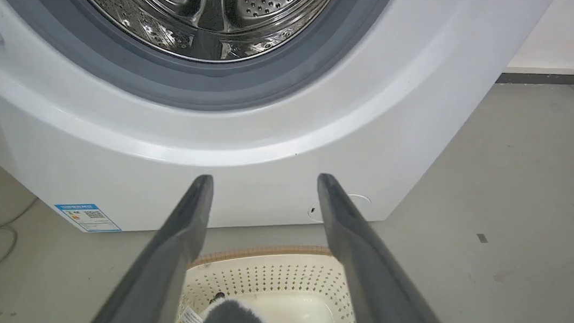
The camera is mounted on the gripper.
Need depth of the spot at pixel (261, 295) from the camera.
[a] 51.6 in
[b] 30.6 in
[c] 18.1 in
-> [c]
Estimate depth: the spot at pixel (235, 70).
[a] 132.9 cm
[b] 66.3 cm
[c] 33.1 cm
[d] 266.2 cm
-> [c]
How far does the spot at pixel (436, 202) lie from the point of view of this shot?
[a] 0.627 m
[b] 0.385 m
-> [a]
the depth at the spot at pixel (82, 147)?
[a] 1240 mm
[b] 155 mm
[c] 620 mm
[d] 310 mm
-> [d]
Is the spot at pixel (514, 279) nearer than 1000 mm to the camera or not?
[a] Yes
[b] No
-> [a]
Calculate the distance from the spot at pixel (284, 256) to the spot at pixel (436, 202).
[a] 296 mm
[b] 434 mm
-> [b]
